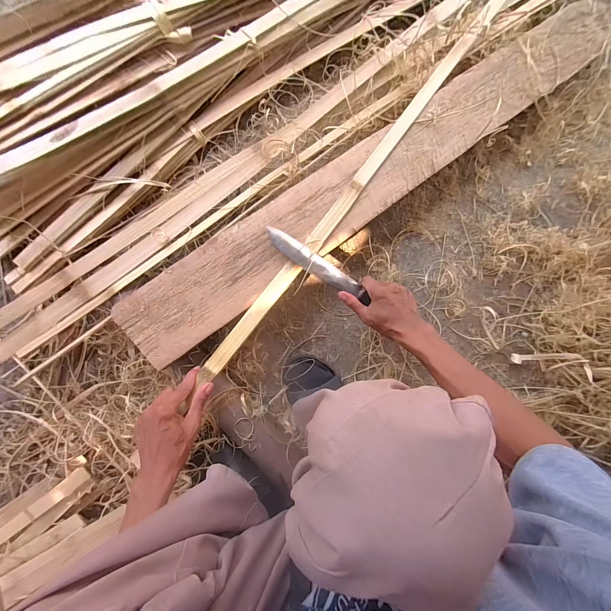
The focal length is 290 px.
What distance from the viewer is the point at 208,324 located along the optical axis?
472 millimetres

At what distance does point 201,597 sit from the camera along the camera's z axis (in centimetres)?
20.8

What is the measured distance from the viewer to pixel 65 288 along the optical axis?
1.629 feet

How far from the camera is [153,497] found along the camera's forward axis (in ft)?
1.164

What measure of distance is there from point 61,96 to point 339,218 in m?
0.532

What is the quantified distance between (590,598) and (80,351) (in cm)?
70.1

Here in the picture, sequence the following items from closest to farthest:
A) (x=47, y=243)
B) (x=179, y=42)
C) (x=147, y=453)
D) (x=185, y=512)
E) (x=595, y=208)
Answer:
(x=185, y=512) < (x=147, y=453) < (x=47, y=243) < (x=179, y=42) < (x=595, y=208)

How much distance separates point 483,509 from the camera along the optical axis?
14.3cm

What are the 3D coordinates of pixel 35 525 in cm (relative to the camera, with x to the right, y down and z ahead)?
(-43.1, 35.2, 43.6)

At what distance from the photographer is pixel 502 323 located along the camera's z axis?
0.574 metres

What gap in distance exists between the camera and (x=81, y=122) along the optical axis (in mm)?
478

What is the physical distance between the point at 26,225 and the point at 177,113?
1.078 feet

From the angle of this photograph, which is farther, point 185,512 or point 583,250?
point 583,250

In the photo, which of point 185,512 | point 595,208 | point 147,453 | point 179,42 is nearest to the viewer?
point 185,512

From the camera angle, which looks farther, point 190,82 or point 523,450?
point 190,82

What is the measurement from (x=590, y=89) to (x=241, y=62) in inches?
29.14

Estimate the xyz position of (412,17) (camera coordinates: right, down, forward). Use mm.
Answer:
(210, -570, 621)

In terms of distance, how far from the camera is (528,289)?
641 mm

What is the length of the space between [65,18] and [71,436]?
73.4cm

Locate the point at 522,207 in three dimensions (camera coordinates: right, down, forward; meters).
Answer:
(0.452, -0.201, 0.642)

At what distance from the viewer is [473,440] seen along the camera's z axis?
0.153 metres

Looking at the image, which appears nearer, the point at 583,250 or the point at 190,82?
the point at 190,82

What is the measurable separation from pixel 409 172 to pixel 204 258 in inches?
15.72
